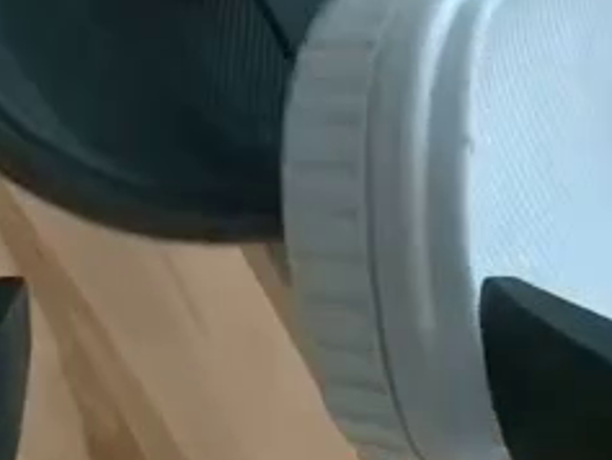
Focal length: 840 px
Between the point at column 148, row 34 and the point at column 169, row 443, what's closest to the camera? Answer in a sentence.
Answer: The point at column 148, row 34 sits closer.
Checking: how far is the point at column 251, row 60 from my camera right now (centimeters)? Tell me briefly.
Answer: 16.8 centimeters or so.
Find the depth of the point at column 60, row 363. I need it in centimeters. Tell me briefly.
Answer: Depth: 31.4 centimeters.
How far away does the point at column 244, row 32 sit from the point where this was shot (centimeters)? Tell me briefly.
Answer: Somewhere near 16.8 centimeters.
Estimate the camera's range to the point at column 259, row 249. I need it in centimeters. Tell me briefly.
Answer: Depth: 19.5 centimeters.
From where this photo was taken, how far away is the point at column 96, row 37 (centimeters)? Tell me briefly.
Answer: Maybe 16.4 centimeters.
